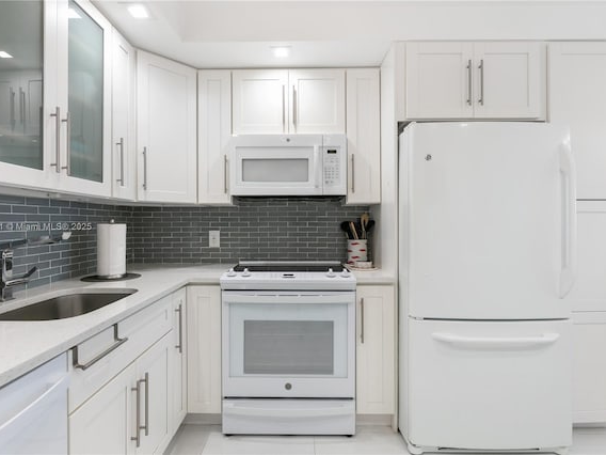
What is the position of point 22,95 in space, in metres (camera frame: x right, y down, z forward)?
(-0.94, -0.44, 1.22)

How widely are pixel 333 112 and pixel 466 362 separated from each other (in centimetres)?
164

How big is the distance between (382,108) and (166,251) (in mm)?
1809

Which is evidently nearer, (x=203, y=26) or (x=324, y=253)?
(x=203, y=26)

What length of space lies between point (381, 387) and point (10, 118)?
2082 mm

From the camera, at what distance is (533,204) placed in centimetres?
182

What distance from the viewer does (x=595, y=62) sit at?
6.81 feet

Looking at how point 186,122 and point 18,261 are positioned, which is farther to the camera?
point 186,122

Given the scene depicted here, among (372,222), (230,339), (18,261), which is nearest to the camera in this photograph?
(18,261)

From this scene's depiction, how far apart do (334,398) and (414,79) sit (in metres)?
1.82

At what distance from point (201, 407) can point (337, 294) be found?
102 cm

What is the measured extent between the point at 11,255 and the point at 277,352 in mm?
1328

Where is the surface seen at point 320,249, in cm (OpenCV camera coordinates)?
(13, 16, 271)

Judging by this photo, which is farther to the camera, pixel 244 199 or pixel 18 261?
pixel 244 199

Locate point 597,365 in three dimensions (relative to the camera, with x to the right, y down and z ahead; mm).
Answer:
(1629, 764, 2076)

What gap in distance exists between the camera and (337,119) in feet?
7.88

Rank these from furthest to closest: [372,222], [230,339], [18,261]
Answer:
[372,222] > [230,339] > [18,261]

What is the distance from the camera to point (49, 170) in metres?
1.35

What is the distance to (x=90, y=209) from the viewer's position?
89.1 inches

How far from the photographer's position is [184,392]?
6.75 ft

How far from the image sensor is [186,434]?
6.84ft

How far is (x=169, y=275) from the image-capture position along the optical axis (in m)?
2.18

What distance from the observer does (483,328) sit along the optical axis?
184cm
